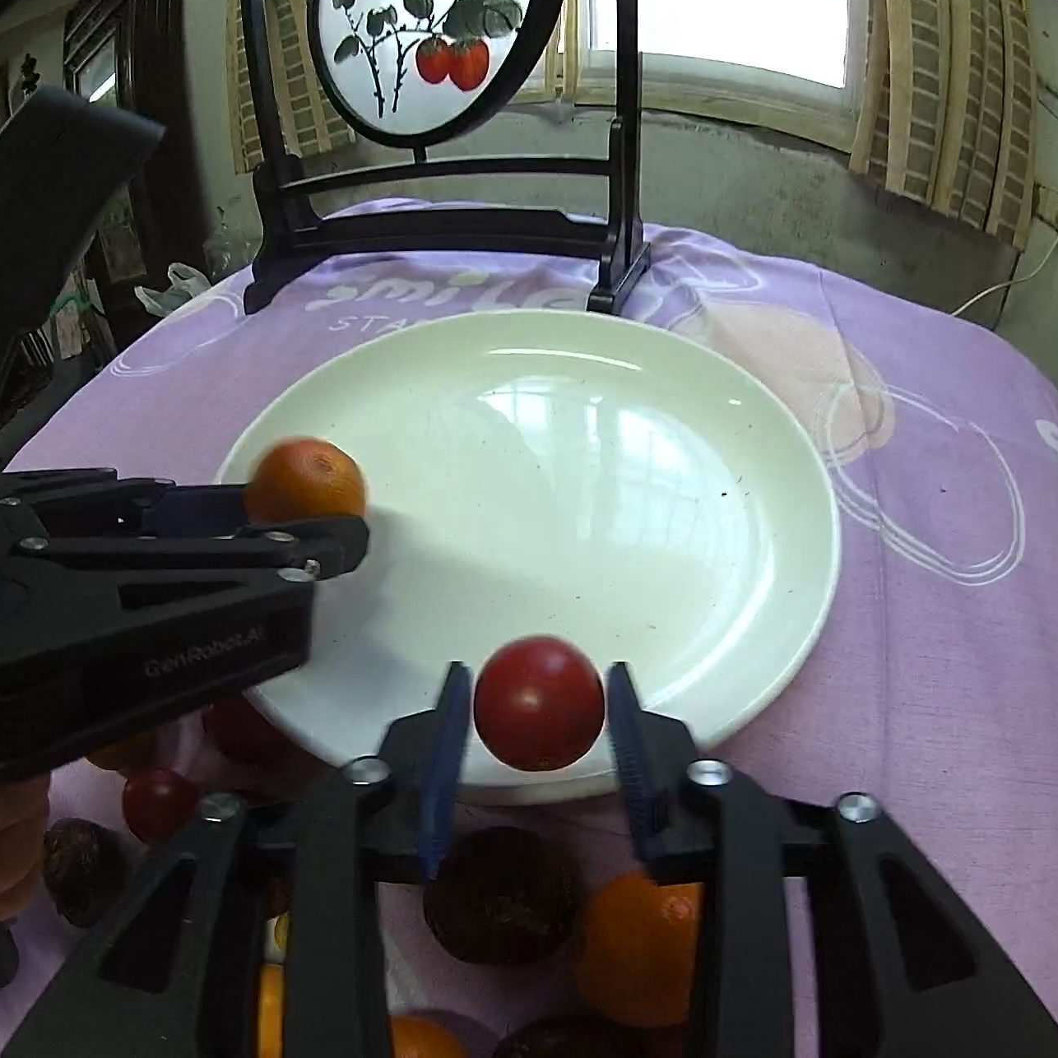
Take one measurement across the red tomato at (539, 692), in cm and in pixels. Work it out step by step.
True span ≈ 3.0 cm
Endpoints: (539, 635), (539, 772)
Span in pixels = 772 - 635 = 137 px
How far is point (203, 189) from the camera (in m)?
0.976
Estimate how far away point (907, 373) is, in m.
0.268
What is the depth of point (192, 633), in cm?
6.4
